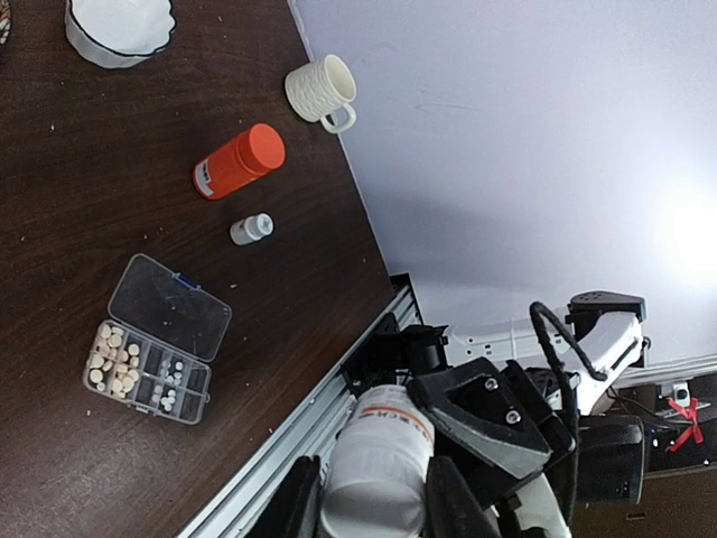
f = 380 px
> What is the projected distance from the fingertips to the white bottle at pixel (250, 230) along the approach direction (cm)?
The along-axis distance from the fingertips to the white bottle at pixel (250, 230) works out to 34.4 centimeters.
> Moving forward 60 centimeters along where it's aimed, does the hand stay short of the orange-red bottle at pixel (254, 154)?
No
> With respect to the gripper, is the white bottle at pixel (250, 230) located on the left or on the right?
In the photo, the white bottle at pixel (250, 230) is found to the left of the gripper.
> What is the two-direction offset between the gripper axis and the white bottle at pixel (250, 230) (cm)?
To line the gripper up with the white bottle at pixel (250, 230) in its own frame, it should move 14.3 centimeters to the left and 3.4 centimeters down.
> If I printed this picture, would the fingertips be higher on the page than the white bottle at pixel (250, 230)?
No.
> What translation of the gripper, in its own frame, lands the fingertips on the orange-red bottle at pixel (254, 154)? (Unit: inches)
The hand-frame displacement from the fingertips to the orange-red bottle at pixel (254, 154) is 4.6 inches to the left, 2.2 inches up and 12.0 inches forward.
